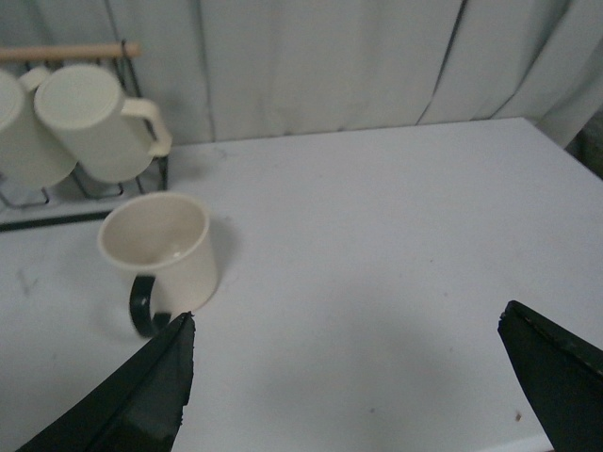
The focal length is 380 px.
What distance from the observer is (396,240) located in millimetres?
444

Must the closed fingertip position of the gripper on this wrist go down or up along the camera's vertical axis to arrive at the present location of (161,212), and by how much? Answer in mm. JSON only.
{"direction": "up", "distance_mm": 41}

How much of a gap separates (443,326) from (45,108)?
41.8cm

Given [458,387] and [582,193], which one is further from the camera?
[582,193]

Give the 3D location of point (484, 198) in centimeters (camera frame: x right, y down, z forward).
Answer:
(24.8, -4.4, 50.8)

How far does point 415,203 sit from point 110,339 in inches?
15.11

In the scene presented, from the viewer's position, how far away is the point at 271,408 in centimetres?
30.5

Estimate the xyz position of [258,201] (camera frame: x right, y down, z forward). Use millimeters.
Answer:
(-56, -37, 484)

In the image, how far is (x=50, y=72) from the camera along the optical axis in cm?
35.2

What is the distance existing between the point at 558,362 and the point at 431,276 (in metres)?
0.34

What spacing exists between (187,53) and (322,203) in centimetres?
24.8

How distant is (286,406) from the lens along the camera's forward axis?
1.005 ft

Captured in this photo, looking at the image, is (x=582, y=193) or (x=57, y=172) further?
(x=582, y=193)

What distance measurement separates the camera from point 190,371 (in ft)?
0.32

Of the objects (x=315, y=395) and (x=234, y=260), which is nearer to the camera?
(x=315, y=395)

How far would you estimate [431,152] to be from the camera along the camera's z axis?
1.902 ft

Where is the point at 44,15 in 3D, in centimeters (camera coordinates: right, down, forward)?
(-26.6, -22.3, 38.5)

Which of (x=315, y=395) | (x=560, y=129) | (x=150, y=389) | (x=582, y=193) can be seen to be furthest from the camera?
(x=560, y=129)

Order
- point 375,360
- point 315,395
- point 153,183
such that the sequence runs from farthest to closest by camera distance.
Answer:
point 153,183, point 375,360, point 315,395

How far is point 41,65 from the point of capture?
0.38 m

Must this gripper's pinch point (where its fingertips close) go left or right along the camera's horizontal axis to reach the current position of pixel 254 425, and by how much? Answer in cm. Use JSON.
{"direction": "left", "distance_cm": 4.5}

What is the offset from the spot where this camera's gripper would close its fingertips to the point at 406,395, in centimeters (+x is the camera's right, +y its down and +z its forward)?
(8.0, 11.7, 21.5)

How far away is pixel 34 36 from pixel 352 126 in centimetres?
42.7

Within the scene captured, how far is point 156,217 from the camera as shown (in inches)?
14.72

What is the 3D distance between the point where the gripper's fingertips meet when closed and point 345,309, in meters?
0.28

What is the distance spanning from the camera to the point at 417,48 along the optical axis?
511 mm

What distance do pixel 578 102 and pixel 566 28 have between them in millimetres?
153
